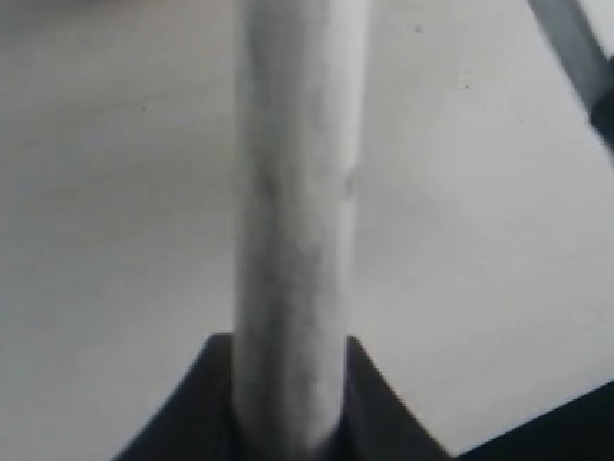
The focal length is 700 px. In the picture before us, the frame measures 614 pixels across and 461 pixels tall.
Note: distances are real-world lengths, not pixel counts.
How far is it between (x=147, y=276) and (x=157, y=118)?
6.5 cm

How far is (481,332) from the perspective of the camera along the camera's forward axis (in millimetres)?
325

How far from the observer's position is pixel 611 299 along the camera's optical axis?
34.0cm

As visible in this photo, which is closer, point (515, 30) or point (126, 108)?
point (126, 108)

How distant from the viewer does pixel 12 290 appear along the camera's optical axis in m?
0.275

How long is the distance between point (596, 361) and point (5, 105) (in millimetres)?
283

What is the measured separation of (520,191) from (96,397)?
204mm

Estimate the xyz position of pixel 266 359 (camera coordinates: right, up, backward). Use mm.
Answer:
(-5, -16, -89)

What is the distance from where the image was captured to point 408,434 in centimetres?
8.7

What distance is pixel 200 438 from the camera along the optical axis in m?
0.083

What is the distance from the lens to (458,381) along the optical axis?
0.324 meters

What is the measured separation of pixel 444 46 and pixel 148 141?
13.6 centimetres

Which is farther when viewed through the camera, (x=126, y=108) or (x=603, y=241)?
(x=603, y=241)

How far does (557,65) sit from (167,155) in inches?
7.14

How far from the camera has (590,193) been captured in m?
0.334

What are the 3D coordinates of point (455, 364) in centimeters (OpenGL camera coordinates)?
(6.6, -6.0, -32.3)

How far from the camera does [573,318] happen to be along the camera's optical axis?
0.336m

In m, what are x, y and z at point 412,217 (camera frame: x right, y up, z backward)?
(0.046, 0.006, -0.313)

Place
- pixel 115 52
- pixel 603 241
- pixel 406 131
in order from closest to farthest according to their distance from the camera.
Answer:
pixel 115 52 < pixel 406 131 < pixel 603 241

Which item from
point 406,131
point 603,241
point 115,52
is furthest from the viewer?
point 603,241

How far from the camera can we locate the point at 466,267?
12.66 inches

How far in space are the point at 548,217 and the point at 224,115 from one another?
0.511 ft
